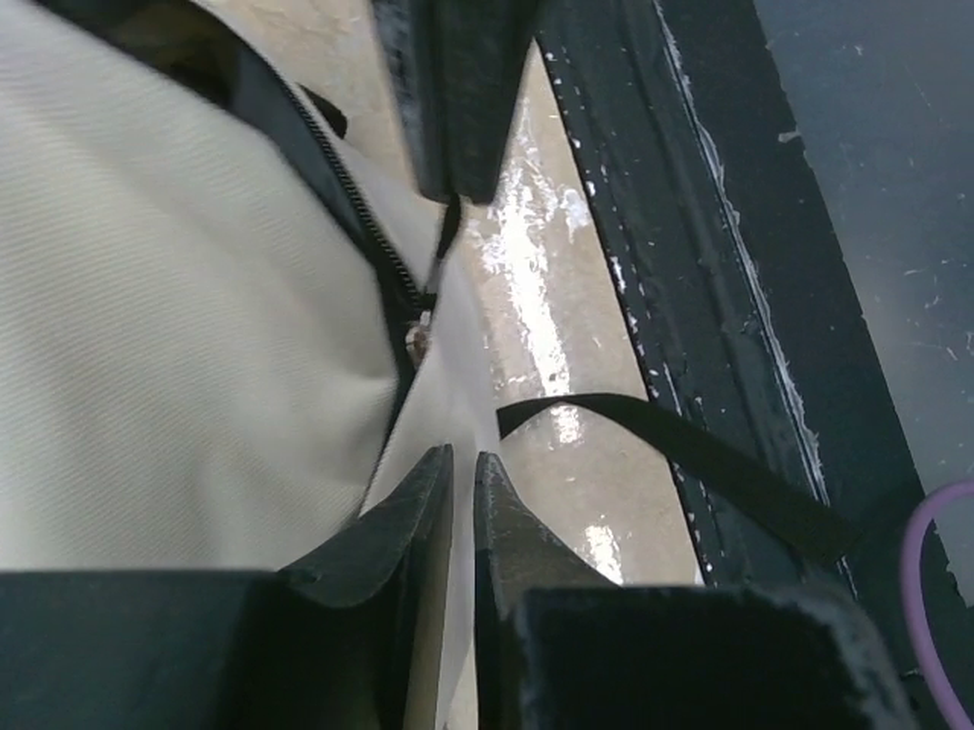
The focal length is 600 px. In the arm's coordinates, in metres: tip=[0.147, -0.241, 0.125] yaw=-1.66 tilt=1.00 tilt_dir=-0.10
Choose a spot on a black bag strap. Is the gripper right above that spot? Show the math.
Black bag strap: at (685, 458)
Spot straight below the gripper: (469, 466)
Error right in the picture ≈ 0.097 m
Error up in the picture ≈ 0.004 m
Picture right, in the arm's axes = (cos(yaw), sin(yaw)) = (cos(-1.66), sin(-1.66)) = (-0.089, -0.996)
Picture up, in the arm's axes = (-sin(yaw), cos(yaw)) = (0.996, -0.089)
Move = error right × picture right + error up × picture up = 0.097 × (-0.089, -0.996) + 0.004 × (0.996, -0.089) = (-0.005, -0.097) m
New position = tip + move = (0.147, -0.241) + (-0.005, -0.097) = (0.142, -0.338) m
Distance to move = √((-0.005)² + (-0.097)²) = 0.097 m
Lined up (within 0.02 m)? 0.097 ≥ 0.02, so no
